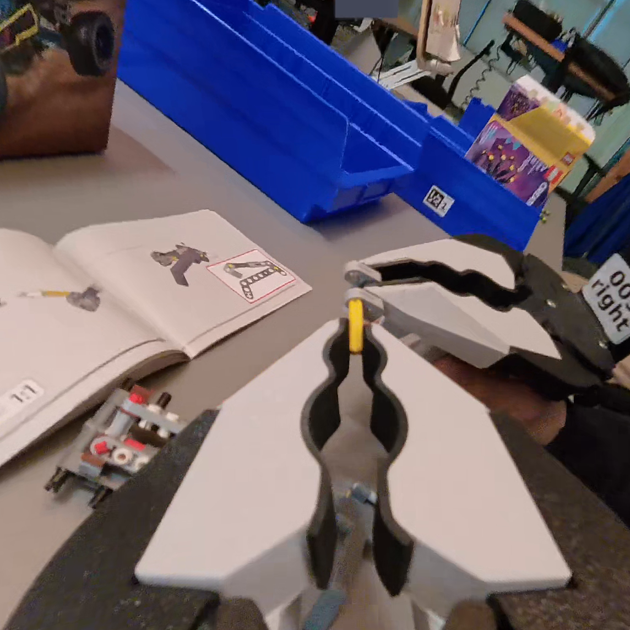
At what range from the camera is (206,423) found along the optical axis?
9.3 centimetres

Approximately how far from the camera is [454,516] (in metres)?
0.07

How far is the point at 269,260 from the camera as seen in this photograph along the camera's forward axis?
1.194 feet

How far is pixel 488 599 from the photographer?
55mm

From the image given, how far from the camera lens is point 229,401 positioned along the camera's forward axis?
101 mm

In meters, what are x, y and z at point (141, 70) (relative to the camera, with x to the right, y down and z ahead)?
(-0.160, -0.223, 0.472)

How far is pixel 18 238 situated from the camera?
244 millimetres

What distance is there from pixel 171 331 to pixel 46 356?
0.229 feet

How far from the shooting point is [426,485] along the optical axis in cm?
7.4

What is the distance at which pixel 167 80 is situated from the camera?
18.09 inches

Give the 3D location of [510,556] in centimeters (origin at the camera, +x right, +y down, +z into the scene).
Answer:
(3.0, 3.7, 6.0)

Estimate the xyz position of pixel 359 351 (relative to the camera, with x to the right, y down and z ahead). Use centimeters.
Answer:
(1.4, 1.2, 13.3)

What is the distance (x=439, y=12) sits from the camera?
1.04 metres
